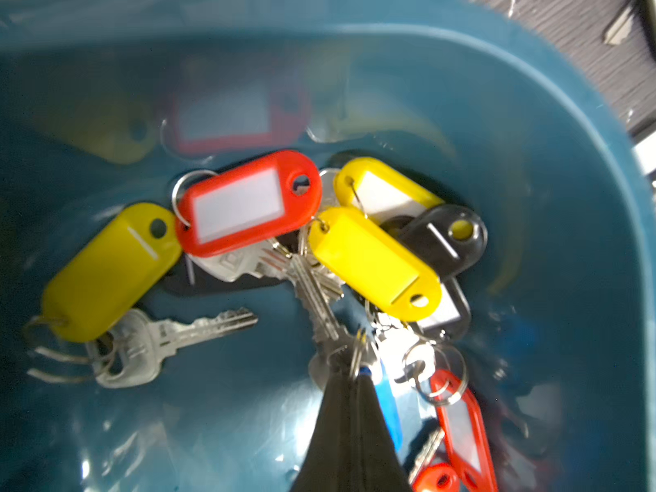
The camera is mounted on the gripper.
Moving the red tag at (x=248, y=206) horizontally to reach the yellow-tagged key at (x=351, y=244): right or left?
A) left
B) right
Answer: B) right
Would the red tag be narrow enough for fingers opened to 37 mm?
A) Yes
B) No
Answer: A) Yes
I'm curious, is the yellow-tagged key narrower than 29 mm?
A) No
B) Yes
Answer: B) Yes
